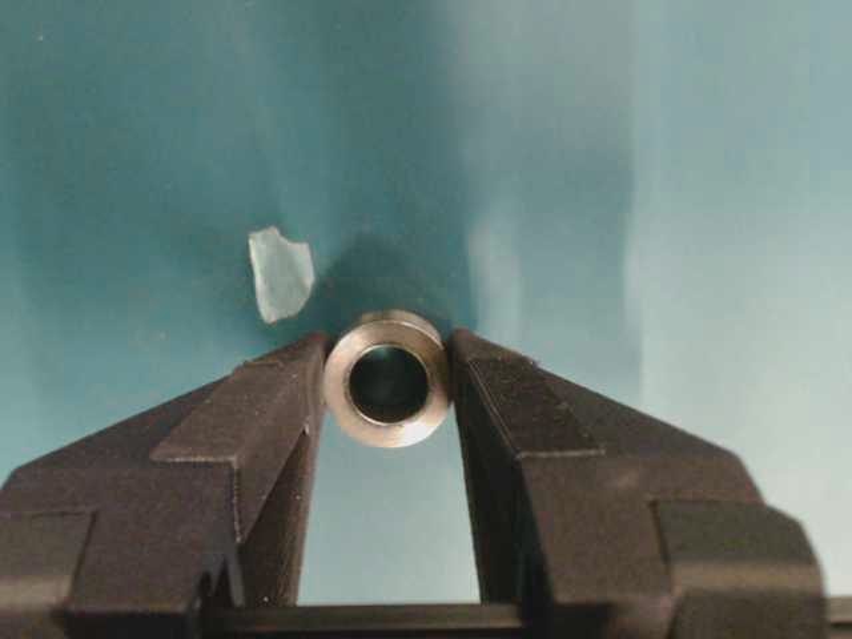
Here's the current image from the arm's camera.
* **the tape scrap longest visible dimension:** 0.02 m.
* **direct distance the washer at (x=388, y=380)–the tape scrap at (x=281, y=273):** 0.03 m.
